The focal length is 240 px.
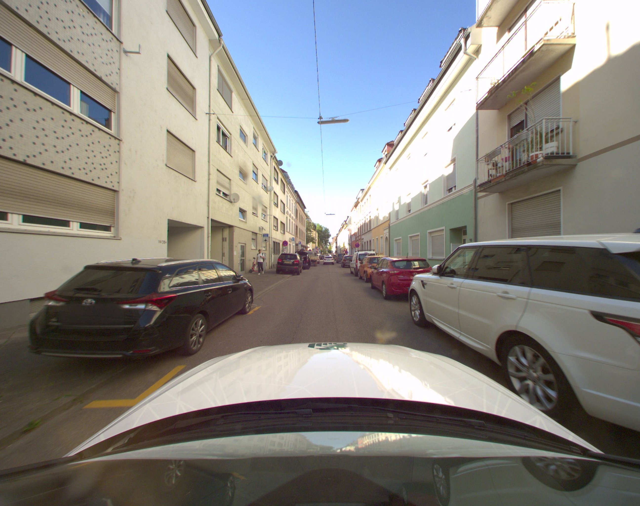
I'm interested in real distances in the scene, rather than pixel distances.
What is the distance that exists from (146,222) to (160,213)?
2.69ft

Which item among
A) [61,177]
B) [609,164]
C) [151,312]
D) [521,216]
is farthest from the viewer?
[521,216]

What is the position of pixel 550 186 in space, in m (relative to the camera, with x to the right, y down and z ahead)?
(6.12, -1.74, 6.47)

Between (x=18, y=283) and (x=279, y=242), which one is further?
(x=279, y=242)

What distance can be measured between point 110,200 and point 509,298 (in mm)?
9169

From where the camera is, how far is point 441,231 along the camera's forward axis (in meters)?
12.9

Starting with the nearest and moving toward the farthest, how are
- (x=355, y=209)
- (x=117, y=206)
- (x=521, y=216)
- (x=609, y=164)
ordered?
1. (x=609, y=164)
2. (x=117, y=206)
3. (x=521, y=216)
4. (x=355, y=209)

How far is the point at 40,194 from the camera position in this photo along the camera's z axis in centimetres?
508

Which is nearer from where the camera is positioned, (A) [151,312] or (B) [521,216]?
(A) [151,312]

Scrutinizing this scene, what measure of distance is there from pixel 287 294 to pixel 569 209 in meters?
8.72

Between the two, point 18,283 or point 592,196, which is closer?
point 18,283

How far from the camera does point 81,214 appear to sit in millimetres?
5918

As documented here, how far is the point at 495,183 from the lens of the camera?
7.47m

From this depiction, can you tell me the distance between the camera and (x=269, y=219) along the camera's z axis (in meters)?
24.6

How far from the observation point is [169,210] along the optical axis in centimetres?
902

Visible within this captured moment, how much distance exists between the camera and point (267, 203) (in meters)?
23.8

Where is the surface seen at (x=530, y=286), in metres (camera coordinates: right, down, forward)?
(2.01, 0.33, 2.33)

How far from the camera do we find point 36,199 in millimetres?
4993

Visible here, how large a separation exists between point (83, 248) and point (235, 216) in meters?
10.1

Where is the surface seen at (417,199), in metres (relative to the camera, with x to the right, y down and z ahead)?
(6.23, -3.42, 15.97)

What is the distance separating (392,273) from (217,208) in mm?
10051

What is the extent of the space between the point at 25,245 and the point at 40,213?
78 centimetres

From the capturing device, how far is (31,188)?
4.91 m
